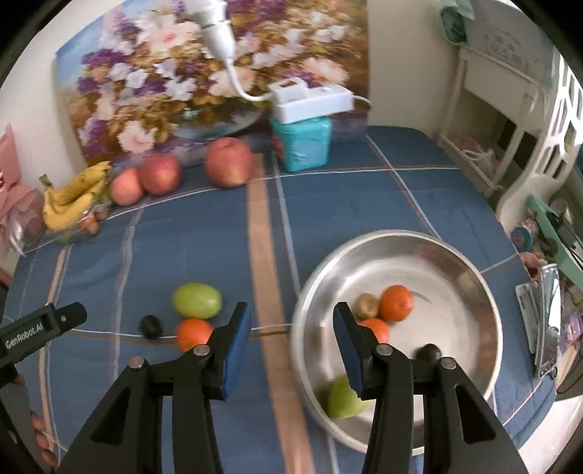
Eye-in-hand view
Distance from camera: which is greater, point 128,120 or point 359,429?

point 128,120

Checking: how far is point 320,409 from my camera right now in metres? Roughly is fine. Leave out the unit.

0.14

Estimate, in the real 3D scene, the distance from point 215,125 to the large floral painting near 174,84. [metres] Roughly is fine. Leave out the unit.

0.11

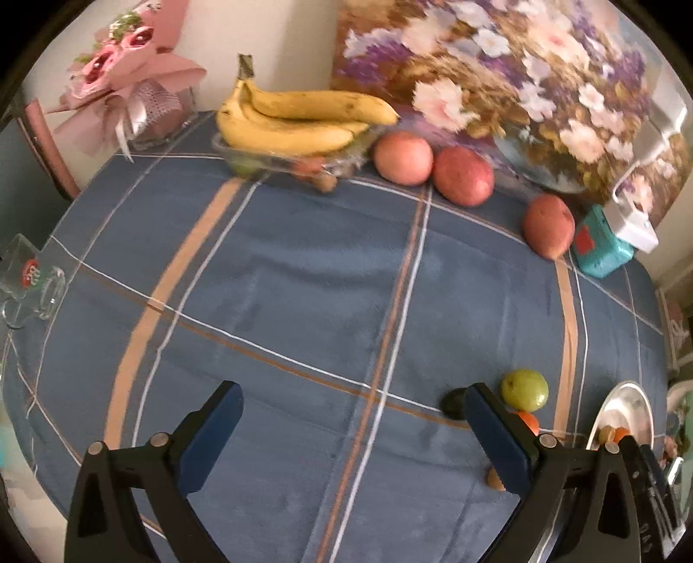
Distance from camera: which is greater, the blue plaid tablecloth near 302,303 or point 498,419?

blue plaid tablecloth near 302,303

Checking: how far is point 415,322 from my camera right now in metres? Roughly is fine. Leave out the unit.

0.23

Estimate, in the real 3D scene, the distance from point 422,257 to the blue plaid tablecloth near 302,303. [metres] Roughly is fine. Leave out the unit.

0.13

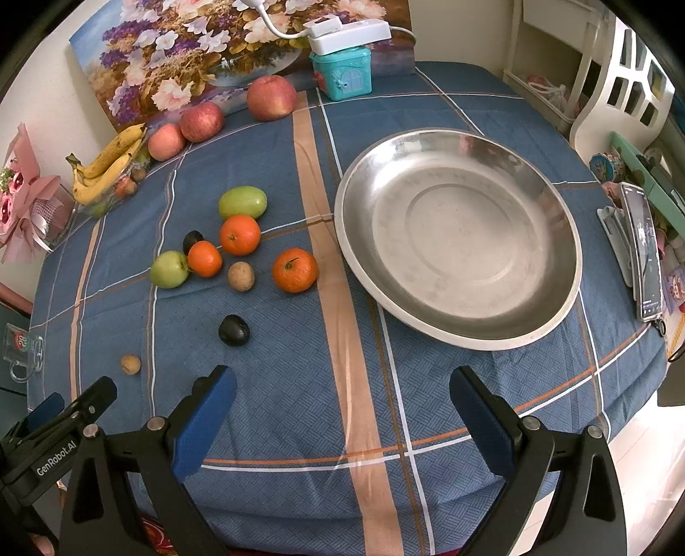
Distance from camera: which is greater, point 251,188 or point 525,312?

point 251,188

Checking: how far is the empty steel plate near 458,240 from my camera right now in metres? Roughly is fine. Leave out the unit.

0.22

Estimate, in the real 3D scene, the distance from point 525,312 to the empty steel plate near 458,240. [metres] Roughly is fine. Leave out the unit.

0.09

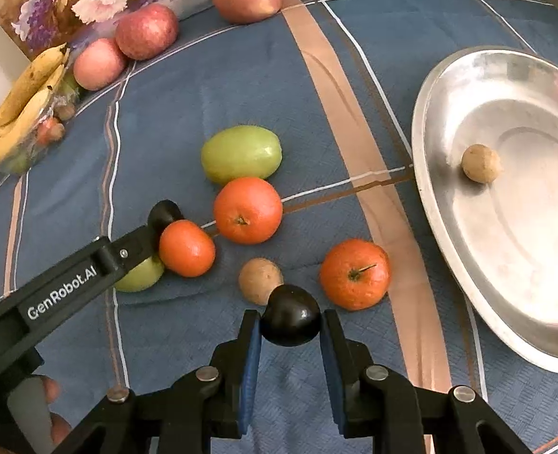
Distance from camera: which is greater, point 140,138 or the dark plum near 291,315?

point 140,138

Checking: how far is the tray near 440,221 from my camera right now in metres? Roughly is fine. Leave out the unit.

0.13

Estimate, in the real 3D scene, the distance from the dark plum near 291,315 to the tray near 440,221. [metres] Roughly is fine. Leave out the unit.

0.08

